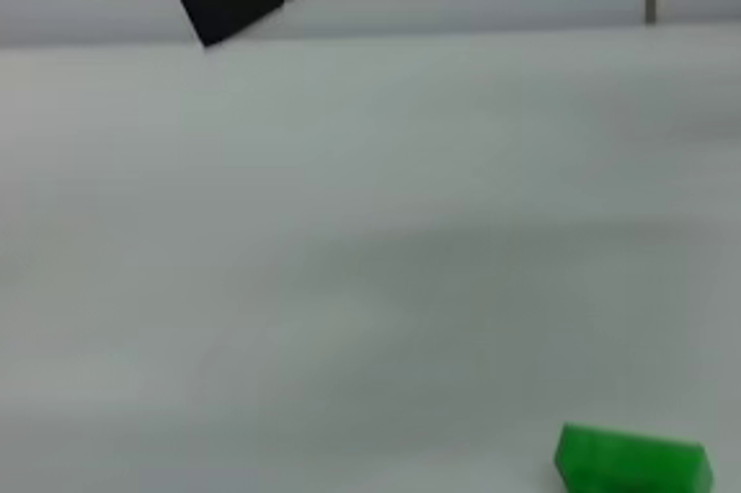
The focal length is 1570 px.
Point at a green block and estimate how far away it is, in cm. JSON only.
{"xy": [657, 478], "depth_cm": 34.1}
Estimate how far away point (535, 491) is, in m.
0.36
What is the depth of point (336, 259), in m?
0.52
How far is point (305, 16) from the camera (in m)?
0.84
